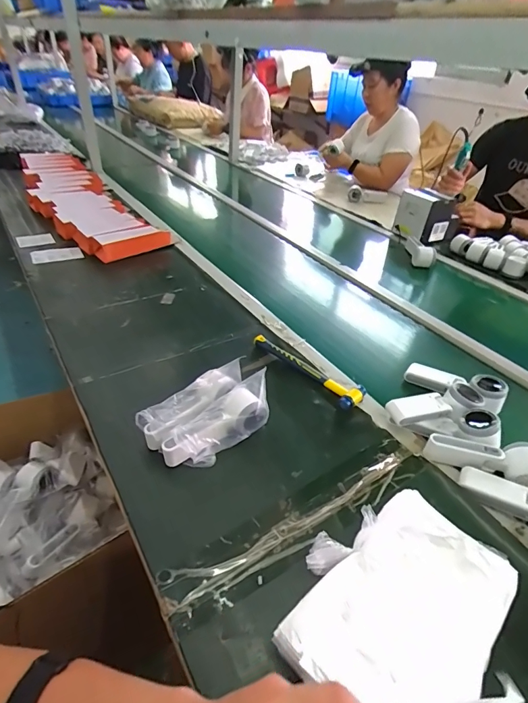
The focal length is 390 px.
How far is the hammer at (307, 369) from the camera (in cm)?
75.0
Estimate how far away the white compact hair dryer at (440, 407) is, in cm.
65.6
